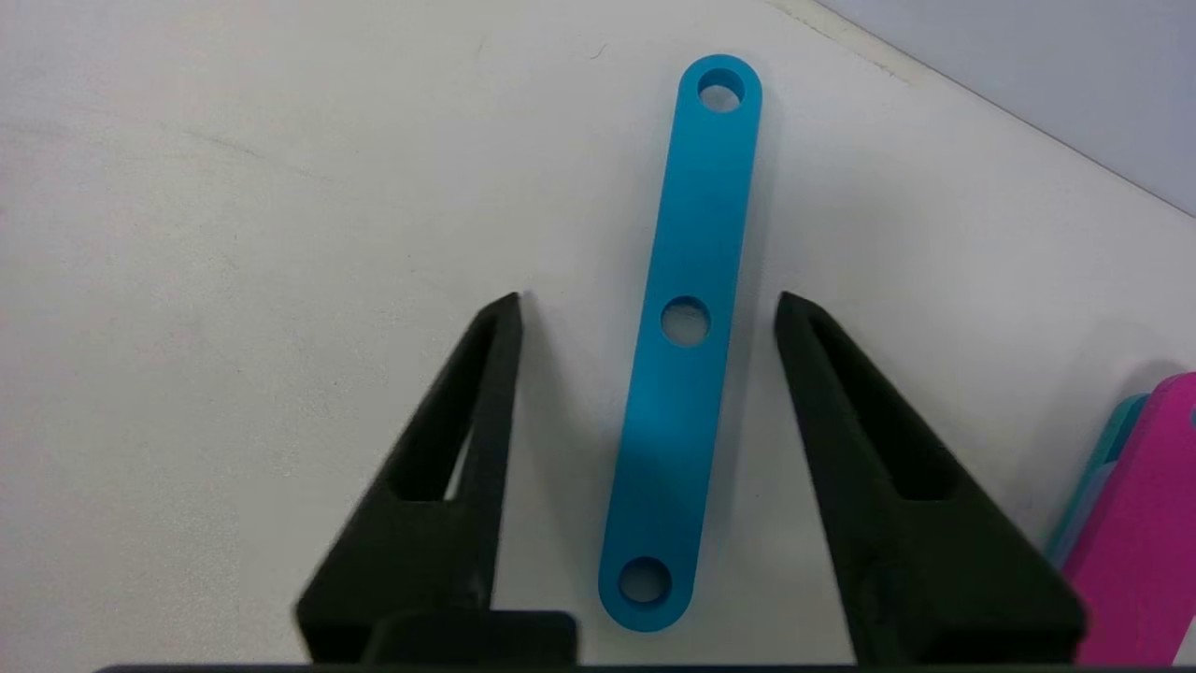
Lengthwise, the blue strip @ (679, 355) comes in at around 118 mm.
The breadth of the blue strip @ (679, 355) is about 18 mm.
Looking through the camera, the blue strip @ (679, 355) is about 121 mm away.
